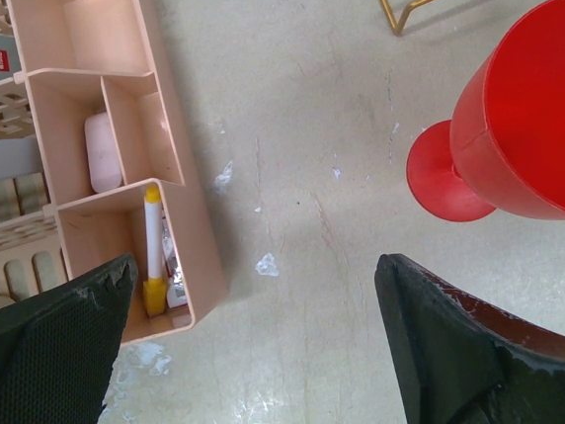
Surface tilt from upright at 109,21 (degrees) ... 88
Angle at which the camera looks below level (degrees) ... 85
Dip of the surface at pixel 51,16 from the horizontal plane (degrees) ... 89
